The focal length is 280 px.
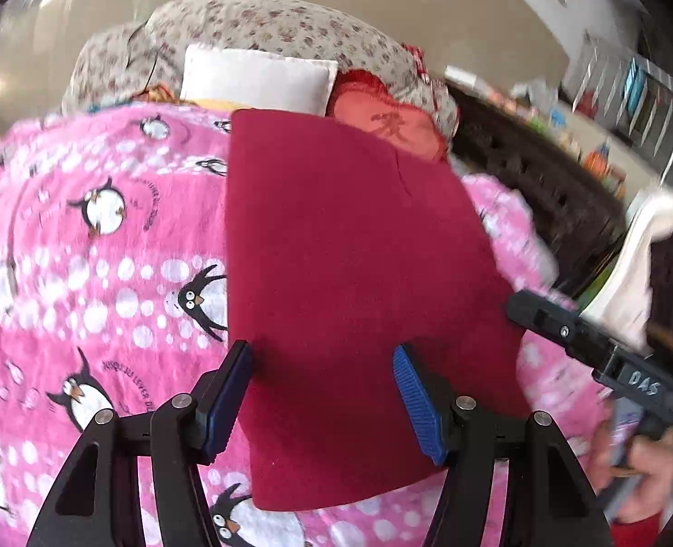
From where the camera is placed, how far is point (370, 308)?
14.1cm

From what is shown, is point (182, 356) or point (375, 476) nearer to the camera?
point (375, 476)

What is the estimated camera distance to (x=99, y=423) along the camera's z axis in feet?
0.166

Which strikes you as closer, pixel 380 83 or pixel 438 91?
pixel 380 83

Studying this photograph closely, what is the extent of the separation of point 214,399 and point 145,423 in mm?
24

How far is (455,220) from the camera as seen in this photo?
0.178m

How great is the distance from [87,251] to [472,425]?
0.220 meters

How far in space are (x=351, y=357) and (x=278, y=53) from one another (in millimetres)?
821

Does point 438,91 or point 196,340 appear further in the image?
point 438,91

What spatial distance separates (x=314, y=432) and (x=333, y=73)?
0.822 metres

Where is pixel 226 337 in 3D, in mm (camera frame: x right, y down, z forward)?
(-68, 39, 163)

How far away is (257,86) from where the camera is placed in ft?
1.774

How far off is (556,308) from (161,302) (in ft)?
0.763

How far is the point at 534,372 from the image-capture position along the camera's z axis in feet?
0.729

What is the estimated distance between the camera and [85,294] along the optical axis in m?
0.128

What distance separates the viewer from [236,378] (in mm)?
92

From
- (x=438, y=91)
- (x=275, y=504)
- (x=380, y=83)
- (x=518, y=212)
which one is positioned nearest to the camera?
(x=275, y=504)

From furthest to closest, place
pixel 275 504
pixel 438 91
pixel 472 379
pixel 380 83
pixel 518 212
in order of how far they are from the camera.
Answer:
pixel 438 91 → pixel 380 83 → pixel 518 212 → pixel 472 379 → pixel 275 504

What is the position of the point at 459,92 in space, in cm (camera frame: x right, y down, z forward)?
(58.4, -84.4, 102.5)

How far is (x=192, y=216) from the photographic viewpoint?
172 mm

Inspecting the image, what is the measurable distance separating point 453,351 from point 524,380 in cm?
14.1

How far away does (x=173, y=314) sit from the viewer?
152 mm

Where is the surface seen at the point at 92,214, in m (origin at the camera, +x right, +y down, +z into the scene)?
(-0.165, -0.042, 0.135)
